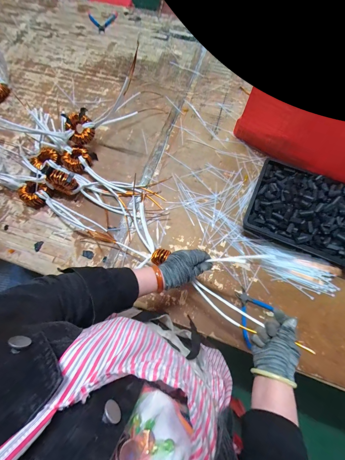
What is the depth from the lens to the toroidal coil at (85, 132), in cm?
67.0
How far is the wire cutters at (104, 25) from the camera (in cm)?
91.9
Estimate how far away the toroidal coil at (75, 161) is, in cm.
69.1
